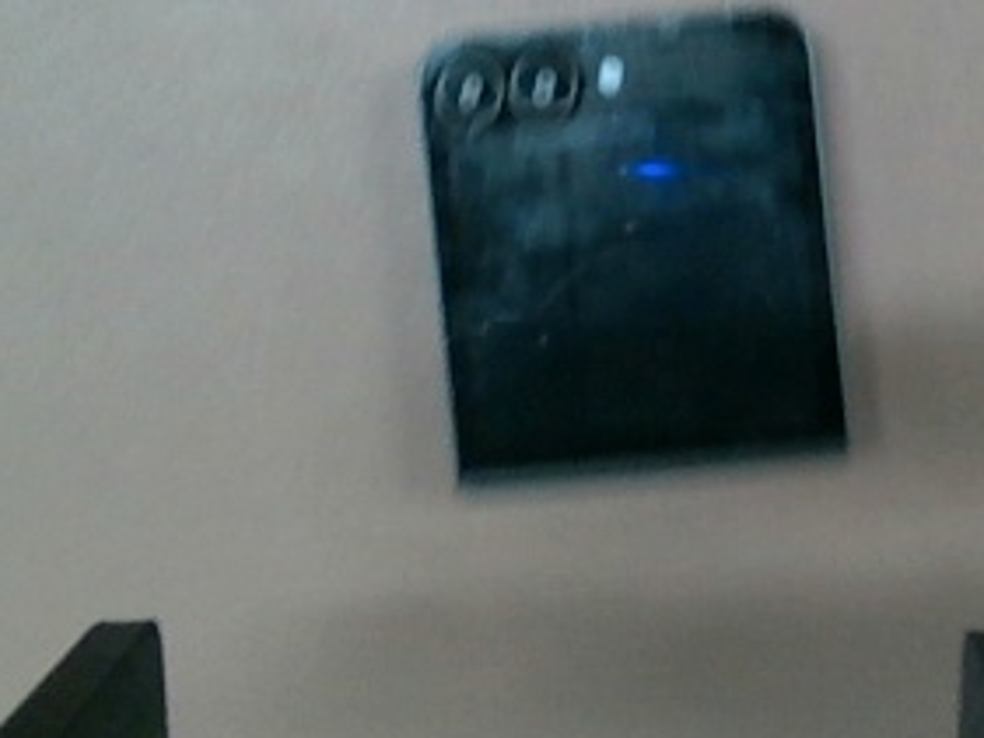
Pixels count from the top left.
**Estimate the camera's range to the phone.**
~0.246 m.

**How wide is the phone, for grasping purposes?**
~0.070 m.

